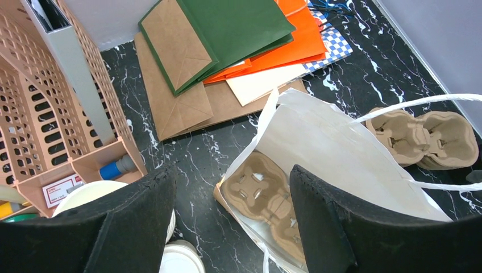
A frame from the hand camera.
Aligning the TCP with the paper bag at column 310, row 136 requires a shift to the right.
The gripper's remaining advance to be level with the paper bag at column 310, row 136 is 10.9 centimetres.
